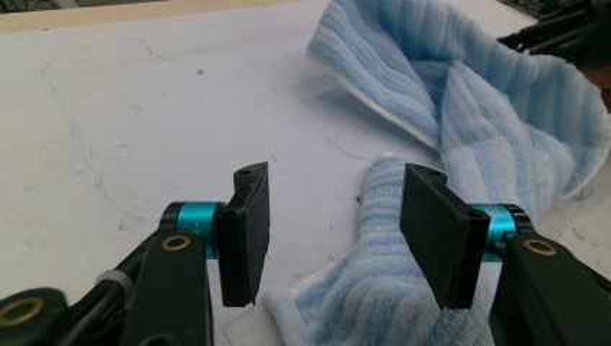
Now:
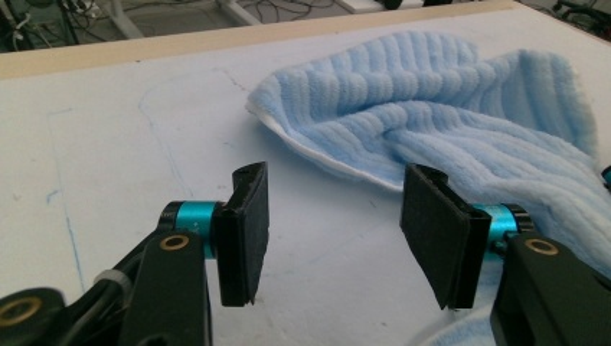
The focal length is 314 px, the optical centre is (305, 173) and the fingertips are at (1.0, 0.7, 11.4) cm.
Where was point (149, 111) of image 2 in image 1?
[52, 77]
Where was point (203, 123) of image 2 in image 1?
[113, 88]
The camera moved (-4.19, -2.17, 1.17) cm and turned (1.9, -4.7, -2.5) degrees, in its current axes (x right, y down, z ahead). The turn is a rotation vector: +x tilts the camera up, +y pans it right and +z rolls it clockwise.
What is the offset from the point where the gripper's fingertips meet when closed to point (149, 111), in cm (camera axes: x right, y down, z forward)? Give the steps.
Match in image 1: (52, 77)
Lens distortion: small
Without the rotation = (52, 77) rotated by (-1.9, 4.7, 2.5) degrees = (98, 84)
Parallax in x = 98 - 149 = -51 px
Pixels from centre = 98 - 305 = -207 px
Depth = (focal length × move right - pixels from centre × move ahead) / parallax = (314 × (-4.19) - (-207) × 1.17) / (-51) = (-1315.66 - (-242.19)) / (-51) = -1073.47 / (-51) = 21.0 cm
Right of the camera ≈ -10.6 cm
Down from the camera ≈ -4.2 cm
From the fingertips = (right, down, depth) - fingertips = (-10.6, -4.2, 21.0) - (1.0, 0.7, 11.4) = (-11.6, -4.9, 9.6) cm
Would the fingertips close on that exact spot? no
